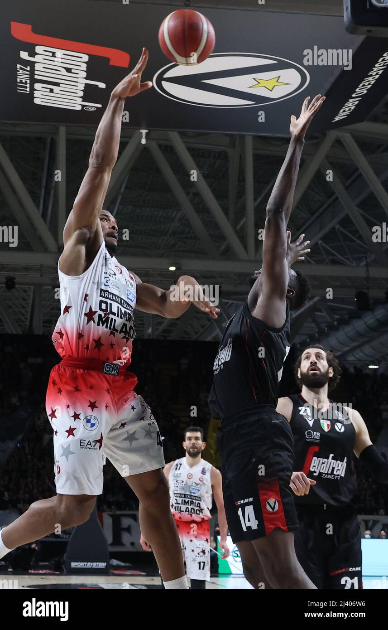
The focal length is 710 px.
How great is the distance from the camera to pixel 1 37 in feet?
21.2

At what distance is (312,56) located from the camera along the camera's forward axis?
6.66m

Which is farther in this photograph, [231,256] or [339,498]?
[231,256]

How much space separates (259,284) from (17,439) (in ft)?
45.3

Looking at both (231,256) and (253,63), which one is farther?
(231,256)

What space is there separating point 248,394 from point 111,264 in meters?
1.27

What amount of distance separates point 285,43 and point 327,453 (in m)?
3.75

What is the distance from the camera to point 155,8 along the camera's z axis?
240 inches

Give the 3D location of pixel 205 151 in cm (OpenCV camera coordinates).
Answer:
(27, -391, 1698)

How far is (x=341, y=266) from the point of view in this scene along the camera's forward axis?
14266 mm

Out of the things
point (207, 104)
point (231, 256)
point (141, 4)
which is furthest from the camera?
point (231, 256)

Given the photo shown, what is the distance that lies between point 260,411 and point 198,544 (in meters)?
4.07

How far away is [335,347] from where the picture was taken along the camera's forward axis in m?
20.2

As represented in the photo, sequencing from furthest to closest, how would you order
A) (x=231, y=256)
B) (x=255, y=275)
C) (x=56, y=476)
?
(x=231, y=256) → (x=255, y=275) → (x=56, y=476)

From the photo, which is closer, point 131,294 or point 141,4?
point 131,294

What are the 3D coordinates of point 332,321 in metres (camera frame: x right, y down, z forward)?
(4.11, 0.19, 21.09)

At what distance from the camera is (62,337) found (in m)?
4.57

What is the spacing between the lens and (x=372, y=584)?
9.77 metres

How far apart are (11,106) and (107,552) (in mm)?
7125

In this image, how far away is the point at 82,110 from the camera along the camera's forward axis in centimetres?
744

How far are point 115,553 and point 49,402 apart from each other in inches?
403

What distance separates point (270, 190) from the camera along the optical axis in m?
17.4

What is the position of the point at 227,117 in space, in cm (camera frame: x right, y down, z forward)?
(36, -216, 777)
